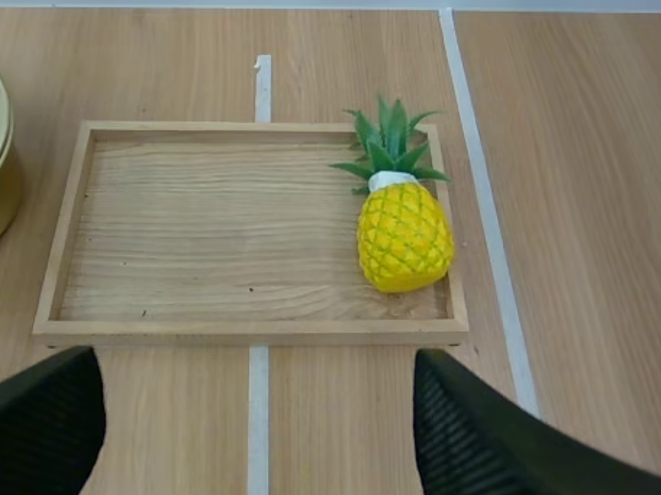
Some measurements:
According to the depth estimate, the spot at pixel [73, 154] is 38.6 cm from the camera.
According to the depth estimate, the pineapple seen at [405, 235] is 32.5 cm from the camera.
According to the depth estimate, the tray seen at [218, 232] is 38.2 cm from the camera.
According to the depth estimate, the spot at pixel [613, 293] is 38.8 cm from the camera.
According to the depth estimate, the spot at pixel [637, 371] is 36.5 cm from the camera.
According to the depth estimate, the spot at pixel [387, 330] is 34.3 cm from the camera.
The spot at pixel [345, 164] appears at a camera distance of 36.3 cm.
